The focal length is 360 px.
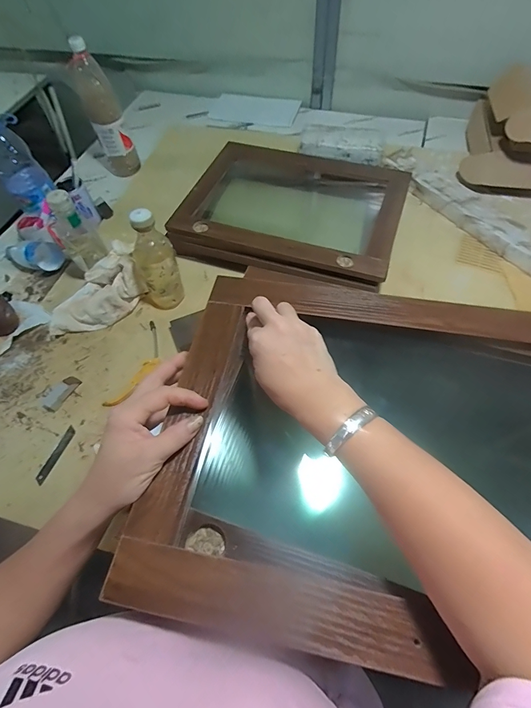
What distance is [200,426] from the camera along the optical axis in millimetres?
339

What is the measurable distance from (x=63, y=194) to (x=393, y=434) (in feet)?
2.258

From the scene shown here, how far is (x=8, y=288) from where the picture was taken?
2.698 feet

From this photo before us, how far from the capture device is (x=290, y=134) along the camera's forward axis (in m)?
1.151

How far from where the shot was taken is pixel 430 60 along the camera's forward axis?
3.544ft

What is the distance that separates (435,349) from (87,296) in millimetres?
684

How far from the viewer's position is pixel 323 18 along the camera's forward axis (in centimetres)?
101.5

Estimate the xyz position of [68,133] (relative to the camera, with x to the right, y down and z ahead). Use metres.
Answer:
(-0.853, -0.955, 1.540)

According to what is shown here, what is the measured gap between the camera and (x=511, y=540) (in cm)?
21.3

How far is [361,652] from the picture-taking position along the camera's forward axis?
0.814ft

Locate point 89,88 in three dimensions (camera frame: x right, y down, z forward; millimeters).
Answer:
(-425, -640, 857)

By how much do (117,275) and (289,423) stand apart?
1.564 feet

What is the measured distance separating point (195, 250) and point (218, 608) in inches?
27.88

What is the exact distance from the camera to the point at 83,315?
734 millimetres

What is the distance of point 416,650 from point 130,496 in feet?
0.795

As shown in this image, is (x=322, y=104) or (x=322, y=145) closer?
(x=322, y=145)

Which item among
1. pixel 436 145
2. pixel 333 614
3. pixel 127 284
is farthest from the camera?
pixel 436 145

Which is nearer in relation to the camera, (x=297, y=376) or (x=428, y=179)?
(x=297, y=376)

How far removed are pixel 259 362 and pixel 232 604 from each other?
194mm

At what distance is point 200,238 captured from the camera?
0.783 metres

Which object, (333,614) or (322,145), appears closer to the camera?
(333,614)

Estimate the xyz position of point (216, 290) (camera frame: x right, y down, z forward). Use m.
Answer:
(-0.061, -0.079, 0.439)

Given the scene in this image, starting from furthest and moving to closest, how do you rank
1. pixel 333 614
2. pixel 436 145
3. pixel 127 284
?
pixel 436 145, pixel 127 284, pixel 333 614
